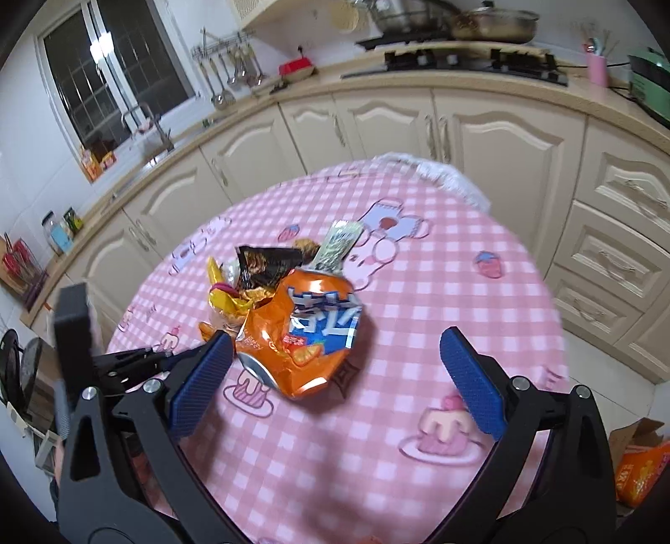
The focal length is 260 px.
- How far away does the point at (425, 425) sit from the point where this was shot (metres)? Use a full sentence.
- Along the camera's viewing axis, the point at (425, 425) is 0.132 metres out.
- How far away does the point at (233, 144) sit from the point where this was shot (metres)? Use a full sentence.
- Along the camera's viewing axis, the point at (233, 144) is 1.020 metres out.
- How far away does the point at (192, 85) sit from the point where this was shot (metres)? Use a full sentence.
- Along the camera's viewing axis, the point at (192, 85) is 1.196 metres out.
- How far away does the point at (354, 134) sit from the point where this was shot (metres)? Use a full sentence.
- Along the camera's viewing axis, the point at (354, 134) is 0.873 metres out.
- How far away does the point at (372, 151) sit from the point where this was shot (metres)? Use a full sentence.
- Along the camera's viewing axis, the point at (372, 151) is 0.873 metres out.
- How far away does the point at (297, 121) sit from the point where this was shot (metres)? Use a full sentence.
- Along the camera's viewing axis, the point at (297, 121) is 1.064 metres out.
